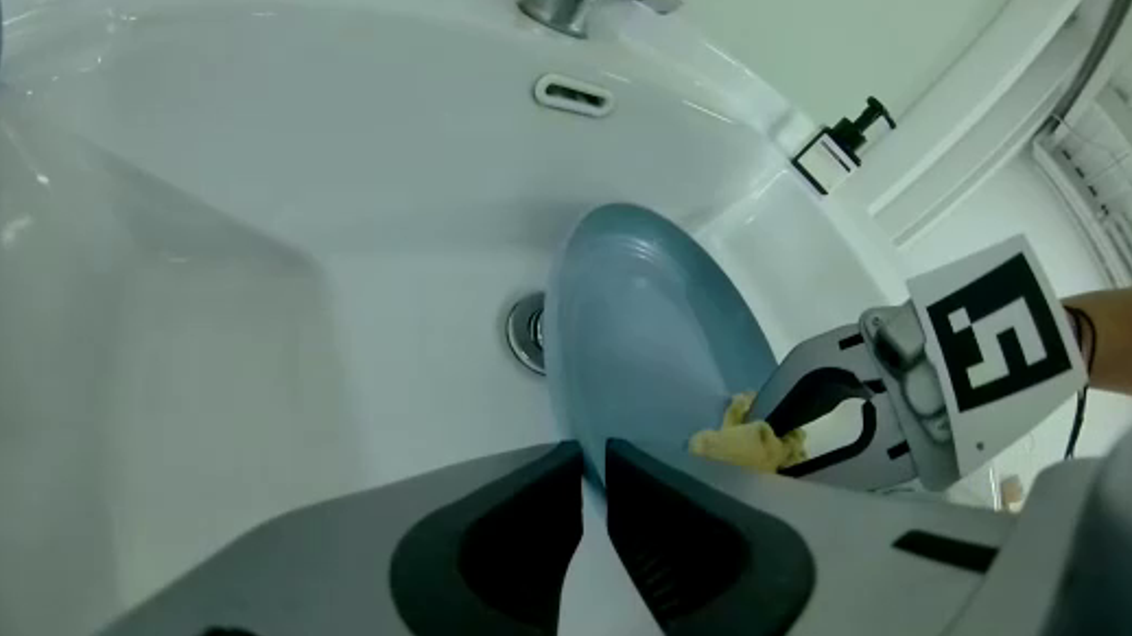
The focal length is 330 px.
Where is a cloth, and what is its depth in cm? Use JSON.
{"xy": [741, 440], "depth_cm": 16.6}
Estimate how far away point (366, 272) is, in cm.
18.1
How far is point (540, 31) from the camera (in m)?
0.165
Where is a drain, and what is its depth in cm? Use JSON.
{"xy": [527, 331], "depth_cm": 22.2}
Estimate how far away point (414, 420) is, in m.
0.161
